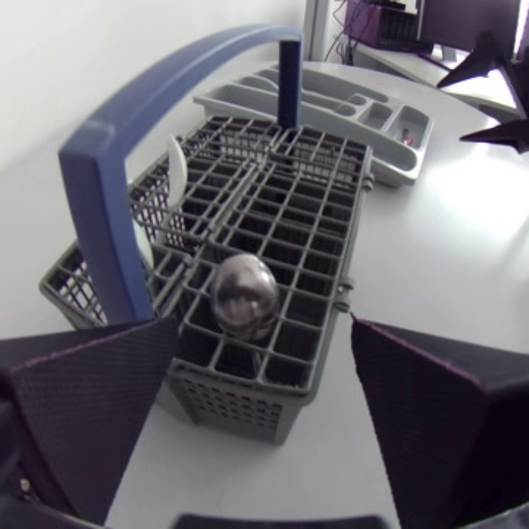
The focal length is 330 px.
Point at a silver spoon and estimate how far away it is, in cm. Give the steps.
Pixel: (243, 294)
Endpoints: (245, 253), (245, 338)
Apparent span = 338 - 253 = 85 px
Actual span ≈ 3.3 cm
Distance = focal length · actual span / apparent span = 330 · 3.3 / 85 = 12.8 cm
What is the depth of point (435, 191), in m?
0.439
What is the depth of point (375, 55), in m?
1.137
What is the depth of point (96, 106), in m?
0.574
